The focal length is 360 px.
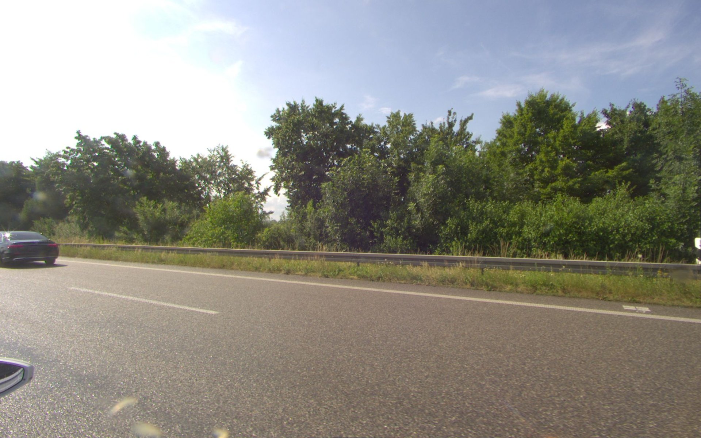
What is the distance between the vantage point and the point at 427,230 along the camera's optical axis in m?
13.8

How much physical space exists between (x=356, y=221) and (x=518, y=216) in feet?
20.9

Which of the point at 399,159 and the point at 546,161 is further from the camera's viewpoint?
the point at 399,159

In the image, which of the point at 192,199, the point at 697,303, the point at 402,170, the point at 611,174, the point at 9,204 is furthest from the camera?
the point at 9,204

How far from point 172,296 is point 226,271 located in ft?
16.8

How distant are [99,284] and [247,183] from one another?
27.8 metres

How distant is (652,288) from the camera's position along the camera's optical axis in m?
7.69

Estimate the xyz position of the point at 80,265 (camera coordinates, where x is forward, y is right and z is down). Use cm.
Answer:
(1548, -1169, 164)

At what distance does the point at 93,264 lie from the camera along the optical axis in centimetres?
1588

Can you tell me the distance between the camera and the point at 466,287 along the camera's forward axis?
9378mm

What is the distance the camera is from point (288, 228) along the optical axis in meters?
17.7

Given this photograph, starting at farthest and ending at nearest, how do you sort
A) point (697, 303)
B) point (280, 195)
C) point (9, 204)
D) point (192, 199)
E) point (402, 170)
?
point (9, 204), point (192, 199), point (280, 195), point (402, 170), point (697, 303)

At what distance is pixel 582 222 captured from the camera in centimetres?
1156

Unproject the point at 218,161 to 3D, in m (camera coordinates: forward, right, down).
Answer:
(35.85, -13.21, -6.15)

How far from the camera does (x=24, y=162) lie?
4051 cm

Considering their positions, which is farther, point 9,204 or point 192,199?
point 9,204

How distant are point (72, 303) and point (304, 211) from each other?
12.7 metres

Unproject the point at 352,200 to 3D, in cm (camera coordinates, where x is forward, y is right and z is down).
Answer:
(1580, 5, -106)

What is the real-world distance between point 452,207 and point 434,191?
92 cm

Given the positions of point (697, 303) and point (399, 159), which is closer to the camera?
point (697, 303)

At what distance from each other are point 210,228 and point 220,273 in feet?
23.6

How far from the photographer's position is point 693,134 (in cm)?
1030

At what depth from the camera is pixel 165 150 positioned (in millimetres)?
30859
